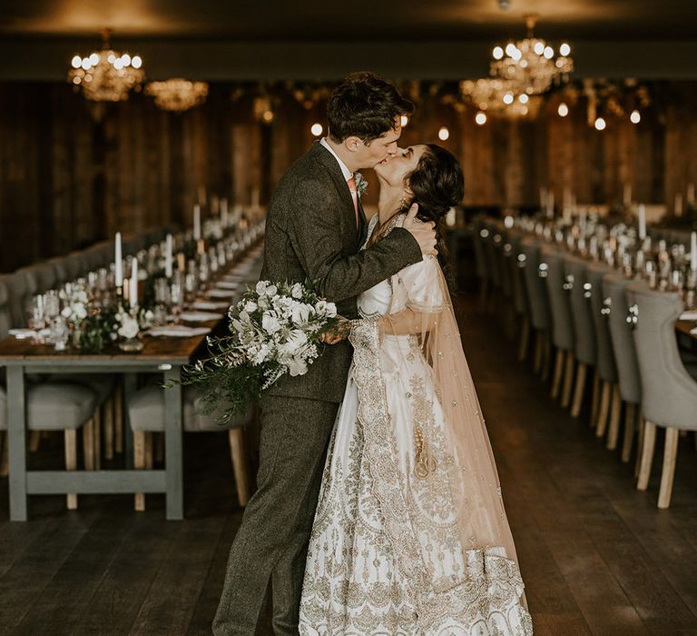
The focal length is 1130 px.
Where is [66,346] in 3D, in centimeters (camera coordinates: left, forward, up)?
(126, 505, -13)

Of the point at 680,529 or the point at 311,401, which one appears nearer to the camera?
the point at 311,401

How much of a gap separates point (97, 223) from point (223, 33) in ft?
15.2

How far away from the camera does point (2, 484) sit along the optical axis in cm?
562

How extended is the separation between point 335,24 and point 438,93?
4.74 m

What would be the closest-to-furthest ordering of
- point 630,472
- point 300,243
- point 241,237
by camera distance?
point 300,243, point 630,472, point 241,237

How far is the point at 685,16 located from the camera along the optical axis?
11258 millimetres

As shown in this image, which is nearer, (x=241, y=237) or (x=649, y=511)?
(x=649, y=511)

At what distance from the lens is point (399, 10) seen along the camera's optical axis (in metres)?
10.6

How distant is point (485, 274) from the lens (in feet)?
42.4

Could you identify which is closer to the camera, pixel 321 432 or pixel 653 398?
pixel 321 432

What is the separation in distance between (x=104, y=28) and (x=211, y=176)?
17.1ft

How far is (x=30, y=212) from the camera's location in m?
15.4

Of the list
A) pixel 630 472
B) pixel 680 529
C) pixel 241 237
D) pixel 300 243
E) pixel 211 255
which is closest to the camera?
pixel 300 243

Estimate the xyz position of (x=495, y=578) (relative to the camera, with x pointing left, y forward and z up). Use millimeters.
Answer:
(-451, 3447, -795)

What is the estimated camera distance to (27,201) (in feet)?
50.5

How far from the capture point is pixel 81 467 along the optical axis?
5984 millimetres

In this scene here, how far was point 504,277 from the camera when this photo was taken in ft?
35.6

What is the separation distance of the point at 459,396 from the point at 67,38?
10374 mm

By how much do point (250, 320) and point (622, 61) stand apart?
11.4 m

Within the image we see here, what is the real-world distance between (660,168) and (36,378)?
12.6 metres

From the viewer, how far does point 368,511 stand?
132 inches

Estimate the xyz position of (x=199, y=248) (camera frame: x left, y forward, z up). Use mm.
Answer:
(1254, 9469, 583)
